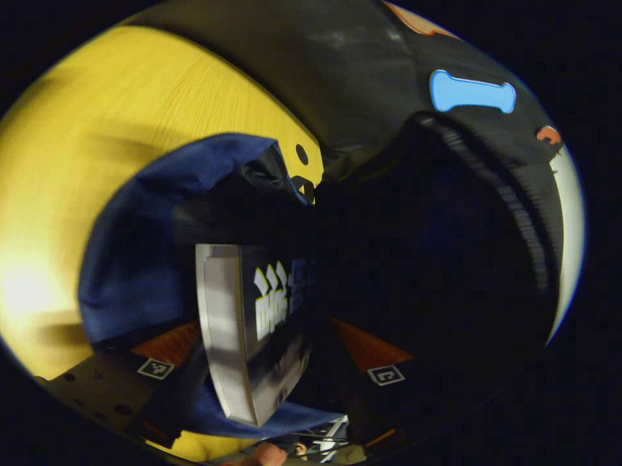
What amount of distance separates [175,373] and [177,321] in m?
0.065

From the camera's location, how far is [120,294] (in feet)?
0.244

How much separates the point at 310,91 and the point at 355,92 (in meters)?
0.091

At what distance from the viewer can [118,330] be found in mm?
64

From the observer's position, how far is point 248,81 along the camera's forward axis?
0.280 meters

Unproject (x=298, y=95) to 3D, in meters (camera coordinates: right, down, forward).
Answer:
(-0.011, -0.329, 0.348)

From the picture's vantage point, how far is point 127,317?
73mm

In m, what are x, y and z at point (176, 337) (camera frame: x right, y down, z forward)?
(-0.066, 0.061, 0.076)

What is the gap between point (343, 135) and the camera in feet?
1.666

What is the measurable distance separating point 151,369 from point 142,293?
6.3 centimetres

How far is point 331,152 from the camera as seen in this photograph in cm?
61.2

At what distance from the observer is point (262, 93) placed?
31.9cm

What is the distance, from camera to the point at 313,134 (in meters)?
0.518

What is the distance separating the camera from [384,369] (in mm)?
68

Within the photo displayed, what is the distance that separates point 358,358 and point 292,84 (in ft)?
1.524

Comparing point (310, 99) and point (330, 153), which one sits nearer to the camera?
point (310, 99)

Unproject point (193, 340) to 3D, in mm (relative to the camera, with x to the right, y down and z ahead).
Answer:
(-58, 63, 81)

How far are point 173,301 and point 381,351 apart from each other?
0.128 meters
